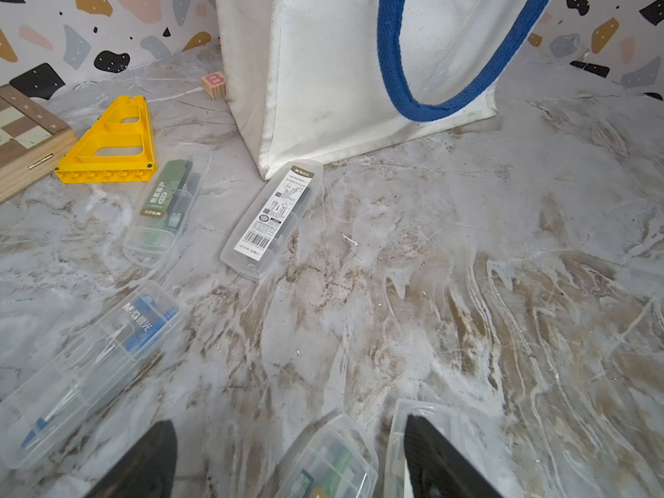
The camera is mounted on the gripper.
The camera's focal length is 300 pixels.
which is nearer, the spot at (34, 244) or the spot at (510, 124) -> The spot at (34, 244)
how far away is the spot at (496, 117) from the camera in this shot -> 428 millimetres
Calculate the distance from the spot at (496, 117) to the spot at (584, 221). -> 165 millimetres
Estimate depth: the spot at (609, 187). -> 372 millimetres
